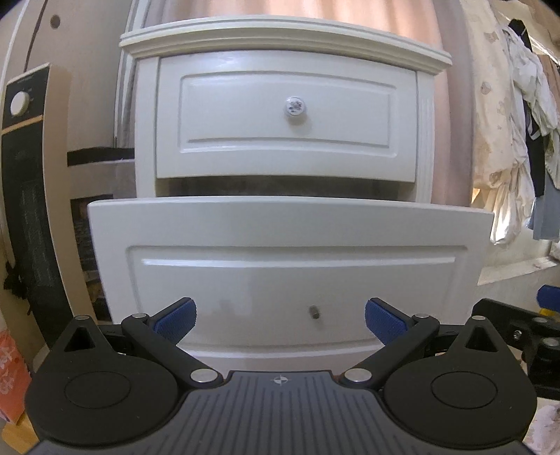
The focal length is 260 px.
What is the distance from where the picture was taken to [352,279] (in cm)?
21.9

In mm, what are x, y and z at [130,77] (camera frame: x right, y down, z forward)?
(-515, -546, 671)

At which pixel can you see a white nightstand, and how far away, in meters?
[287,42], 0.294 meters

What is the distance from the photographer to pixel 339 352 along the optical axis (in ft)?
0.806

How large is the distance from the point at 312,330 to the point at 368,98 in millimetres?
327

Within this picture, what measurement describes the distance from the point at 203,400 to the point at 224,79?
14.85 inches

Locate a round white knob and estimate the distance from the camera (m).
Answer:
(296, 106), 0.315 m

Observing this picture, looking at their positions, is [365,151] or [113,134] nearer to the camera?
[365,151]

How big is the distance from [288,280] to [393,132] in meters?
0.293

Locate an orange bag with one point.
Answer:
(11,378)

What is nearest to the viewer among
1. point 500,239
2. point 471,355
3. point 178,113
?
point 471,355

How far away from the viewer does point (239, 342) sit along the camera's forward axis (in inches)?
9.13

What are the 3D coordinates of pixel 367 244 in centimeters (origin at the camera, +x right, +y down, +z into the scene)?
(7.3, 0.6, 21.0)

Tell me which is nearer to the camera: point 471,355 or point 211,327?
point 471,355

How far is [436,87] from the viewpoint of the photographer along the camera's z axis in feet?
2.373

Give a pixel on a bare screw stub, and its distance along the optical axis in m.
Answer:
(314, 312), 0.222 m

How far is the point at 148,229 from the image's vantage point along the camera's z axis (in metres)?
0.193

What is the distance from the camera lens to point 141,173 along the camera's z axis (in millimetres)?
341

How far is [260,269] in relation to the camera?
21.0 centimetres

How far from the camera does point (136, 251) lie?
0.200 meters

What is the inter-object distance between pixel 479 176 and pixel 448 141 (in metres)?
0.182
